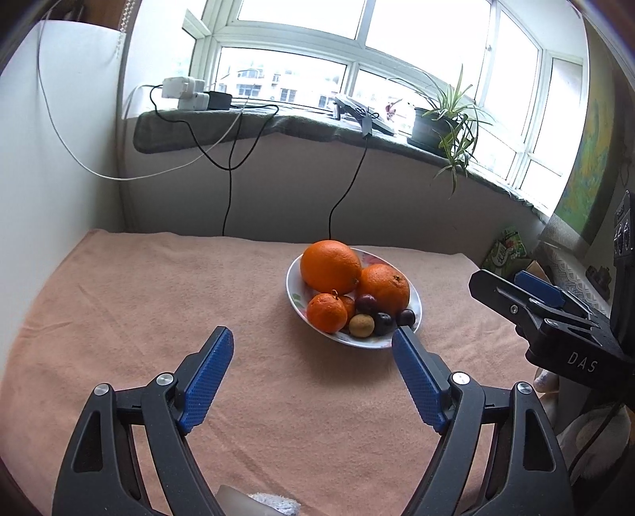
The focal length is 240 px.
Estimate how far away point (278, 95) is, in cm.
101.9
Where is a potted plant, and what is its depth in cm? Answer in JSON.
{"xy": [448, 128], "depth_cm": 46.2}
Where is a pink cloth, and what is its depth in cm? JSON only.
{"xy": [314, 420], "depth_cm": 18.7}
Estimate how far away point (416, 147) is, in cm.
51.2
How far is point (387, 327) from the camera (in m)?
0.26
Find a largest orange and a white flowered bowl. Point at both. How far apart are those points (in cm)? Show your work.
Largest orange: at (329, 266), depth: about 26.7 cm
White flowered bowl: at (298, 293), depth: about 28.7 cm
Difference across the image: about 4.8 cm
Depth difference = 28.7 - 26.7 = 2.0 cm
Distance = sqrt(difference across the image^2 + depth difference^2) = sqrt(4.8^2 + 2.0^2) = 5.2 cm
